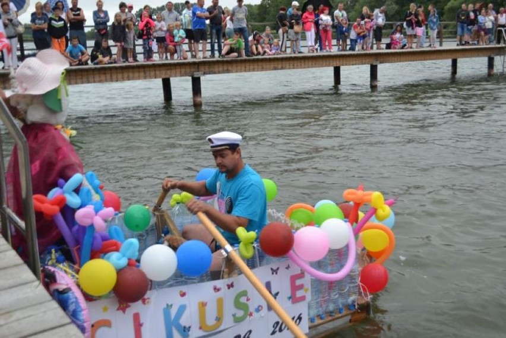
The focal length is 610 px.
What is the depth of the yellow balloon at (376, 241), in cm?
451.2
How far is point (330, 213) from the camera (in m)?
4.816
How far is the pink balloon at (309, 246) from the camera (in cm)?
403.1
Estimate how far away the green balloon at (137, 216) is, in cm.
477.0
